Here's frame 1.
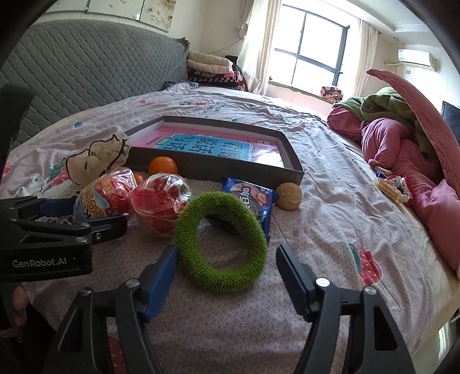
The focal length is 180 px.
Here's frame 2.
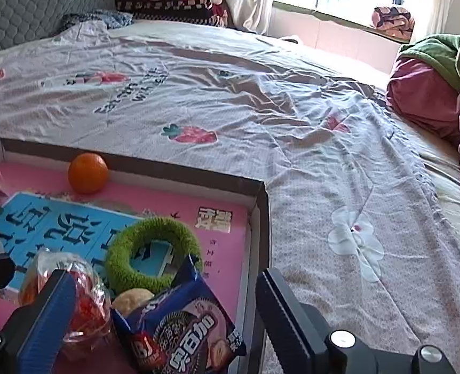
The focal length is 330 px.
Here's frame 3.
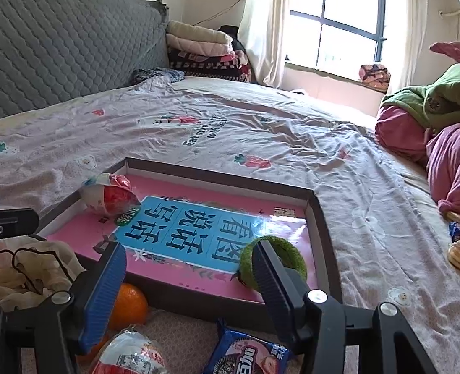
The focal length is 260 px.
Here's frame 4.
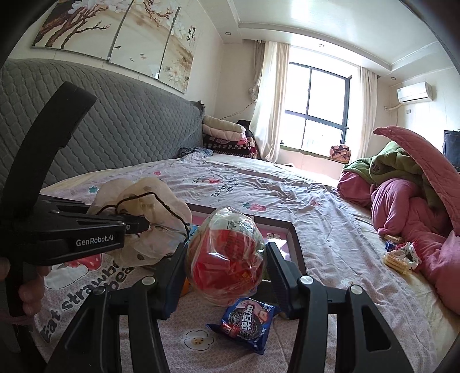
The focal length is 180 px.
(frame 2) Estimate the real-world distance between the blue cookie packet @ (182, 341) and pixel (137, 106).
Taking depth into account, the blue cookie packet @ (182, 341) and pixel (137, 106) are 0.424 m apart.

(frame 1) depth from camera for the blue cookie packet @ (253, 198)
The blue cookie packet @ (253, 198) sits 0.175 m from the camera.

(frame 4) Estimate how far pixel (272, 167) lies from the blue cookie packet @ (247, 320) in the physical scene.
Straight-line distance, the blue cookie packet @ (247, 320) to pixel (272, 167): 1.437 m.

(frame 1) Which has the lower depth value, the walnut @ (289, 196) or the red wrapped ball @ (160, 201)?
Measured from the camera, the closer of the walnut @ (289, 196) and the red wrapped ball @ (160, 201) is the red wrapped ball.

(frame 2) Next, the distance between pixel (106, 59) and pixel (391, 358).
distance from pixel (106, 59) to pixel (391, 358) is roughly 0.789 m

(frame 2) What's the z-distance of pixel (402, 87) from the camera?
The camera depth at pixel (402, 87) is 0.777 m.

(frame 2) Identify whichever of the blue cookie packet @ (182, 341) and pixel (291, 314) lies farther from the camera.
Of the two, the blue cookie packet @ (182, 341) and pixel (291, 314), the farther is the blue cookie packet @ (182, 341).

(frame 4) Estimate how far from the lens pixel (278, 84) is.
The photo places pixel (278, 84) at a depth of 2.352 m.

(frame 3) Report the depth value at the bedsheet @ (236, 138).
By my estimate, the bedsheet @ (236, 138) is 0.619 m from the camera.

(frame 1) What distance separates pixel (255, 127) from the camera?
Pixel (255, 127) sits 0.390 m from the camera.

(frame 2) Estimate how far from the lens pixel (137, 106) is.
The camera depth at pixel (137, 106) is 0.495 m.

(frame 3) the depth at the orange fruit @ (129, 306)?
The distance between the lens and the orange fruit @ (129, 306) is 0.166 m.

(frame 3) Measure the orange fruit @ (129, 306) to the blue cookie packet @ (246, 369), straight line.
The segment joining the orange fruit @ (129, 306) and the blue cookie packet @ (246, 369) has a length of 0.097 m.

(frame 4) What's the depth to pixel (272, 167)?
The camera depth at pixel (272, 167) is 1.486 m.

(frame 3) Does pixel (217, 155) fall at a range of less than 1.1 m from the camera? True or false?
True

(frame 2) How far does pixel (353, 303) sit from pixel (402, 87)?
A straight line from pixel (402, 87) to pixel (353, 303) would be 0.752 m long.

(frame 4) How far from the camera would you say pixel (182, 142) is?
The distance between the lens and pixel (182, 142) is 1.489 m.

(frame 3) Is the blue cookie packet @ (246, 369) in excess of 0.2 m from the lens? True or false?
False

